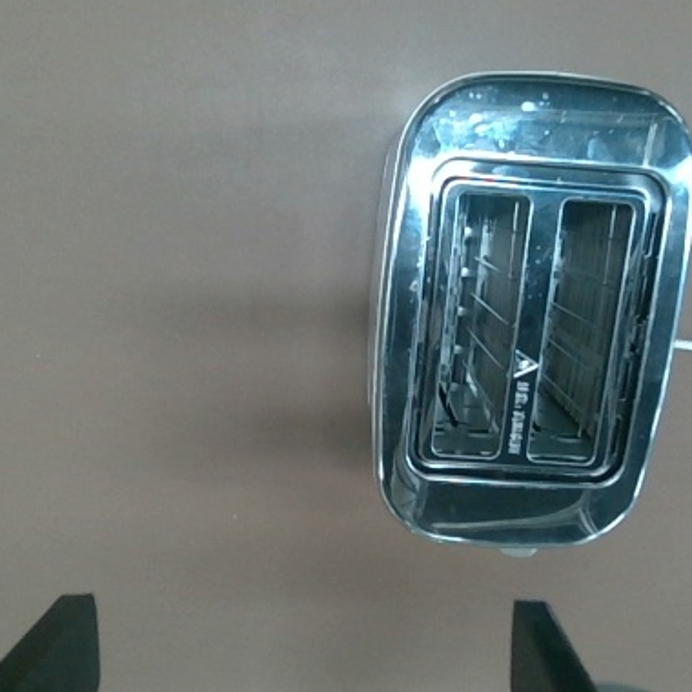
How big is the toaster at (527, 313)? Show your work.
Actual size ≈ 25.0 cm
Edge pixels: (505, 546), (550, 73)
Apparent size = sqrt((550 - 505)^2 + (546 - 73)^2) = 475 px
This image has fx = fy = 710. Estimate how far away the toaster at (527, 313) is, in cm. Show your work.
Distance from the camera = focal length * actual size / apparent size = 710 * 25.0 / 475 = 37.4 cm
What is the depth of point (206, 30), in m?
0.50
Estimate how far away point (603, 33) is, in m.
0.50
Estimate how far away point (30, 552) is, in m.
0.59
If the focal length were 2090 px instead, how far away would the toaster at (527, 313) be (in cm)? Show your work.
Distance from the camera = focal length * actual size / apparent size = 2090 * 25.0 / 475 = 110.0 cm
